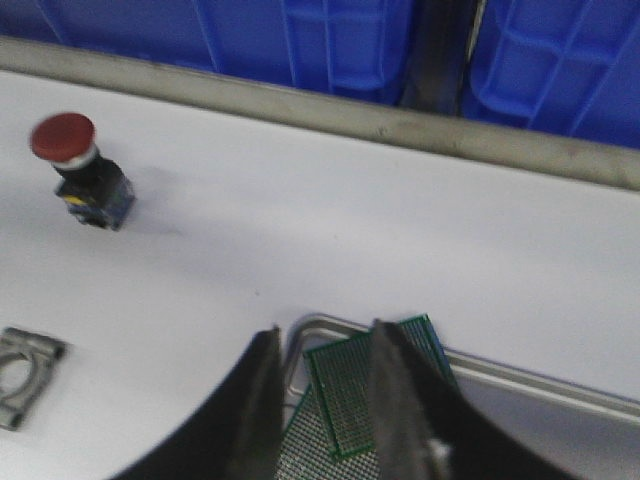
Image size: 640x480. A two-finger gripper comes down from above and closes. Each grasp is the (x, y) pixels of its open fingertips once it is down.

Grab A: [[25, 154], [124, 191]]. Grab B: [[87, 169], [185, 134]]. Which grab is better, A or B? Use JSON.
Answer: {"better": "A", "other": "finger_hits_object"}

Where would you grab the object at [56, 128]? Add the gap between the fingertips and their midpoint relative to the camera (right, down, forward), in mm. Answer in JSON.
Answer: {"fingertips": [[35, 188], [124, 147]], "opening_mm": 60, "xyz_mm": [-153, -40, 322]}

